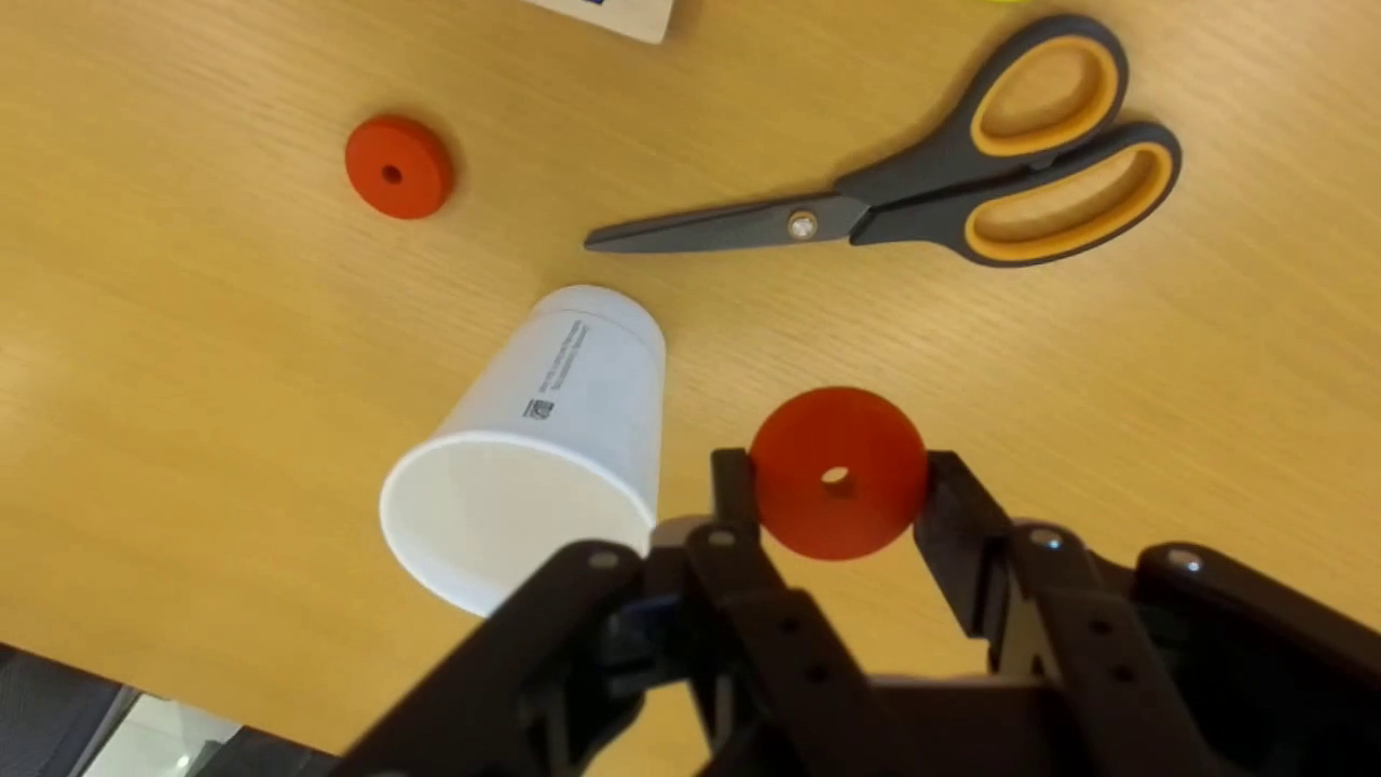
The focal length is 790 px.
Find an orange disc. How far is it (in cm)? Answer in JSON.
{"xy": [836, 451], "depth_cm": 15.4}
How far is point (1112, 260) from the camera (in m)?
0.28
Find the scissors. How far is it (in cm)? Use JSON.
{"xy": [918, 198], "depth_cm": 26.7}
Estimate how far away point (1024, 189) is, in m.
0.26
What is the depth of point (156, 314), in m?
0.35
